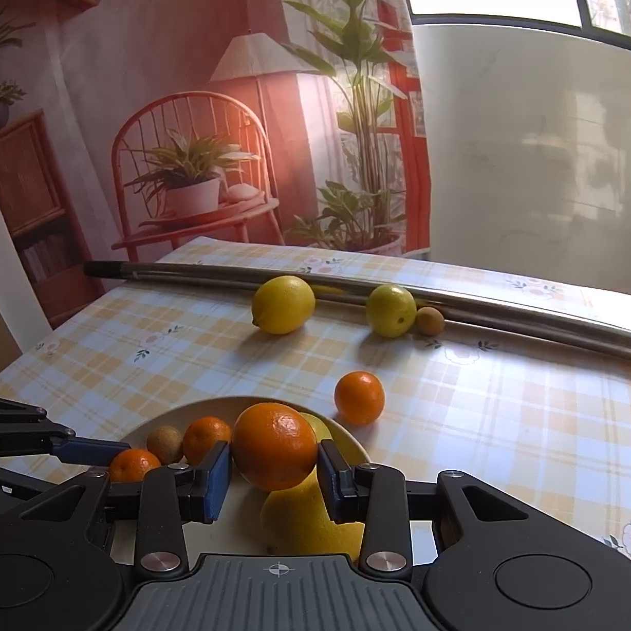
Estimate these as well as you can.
Suppose the orange at <273, 446> exactly fills one box and the lemon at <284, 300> exactly fills another. Which box holds the lemon, the smaller box or the bigger box?
the bigger box

Suppose the orange at <273, 446> and the lemon were shifted, keeping their distances from the camera, so it looked straight through both. Which would be at the back, the orange at <273, 446> or the lemon?
the lemon

With focus locked on the lemon, does the orange at <273, 446> sit in front of the focus or behind the focus?
in front of the focus

